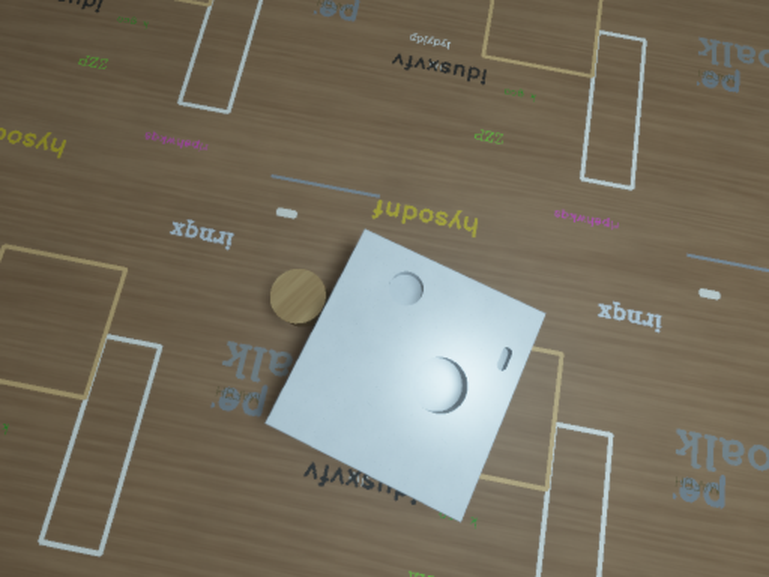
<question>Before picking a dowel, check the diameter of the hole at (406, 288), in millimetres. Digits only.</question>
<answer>23</answer>
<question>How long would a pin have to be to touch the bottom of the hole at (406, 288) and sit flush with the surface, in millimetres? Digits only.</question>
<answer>10</answer>
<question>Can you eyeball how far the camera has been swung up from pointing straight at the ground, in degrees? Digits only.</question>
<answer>11</answer>
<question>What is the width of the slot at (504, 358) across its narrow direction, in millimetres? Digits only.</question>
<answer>7</answer>
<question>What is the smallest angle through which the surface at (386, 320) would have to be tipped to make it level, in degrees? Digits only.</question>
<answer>0</answer>
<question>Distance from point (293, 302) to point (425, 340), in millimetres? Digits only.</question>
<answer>98</answer>
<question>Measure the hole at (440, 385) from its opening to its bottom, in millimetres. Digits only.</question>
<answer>18</answer>
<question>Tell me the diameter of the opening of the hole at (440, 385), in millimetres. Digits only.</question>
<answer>35</answer>
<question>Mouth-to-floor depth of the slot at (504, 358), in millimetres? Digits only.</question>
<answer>9</answer>
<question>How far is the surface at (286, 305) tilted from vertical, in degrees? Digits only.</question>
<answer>90</answer>
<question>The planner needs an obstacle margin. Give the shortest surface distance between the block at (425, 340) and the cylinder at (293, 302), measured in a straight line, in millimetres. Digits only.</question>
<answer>5</answer>
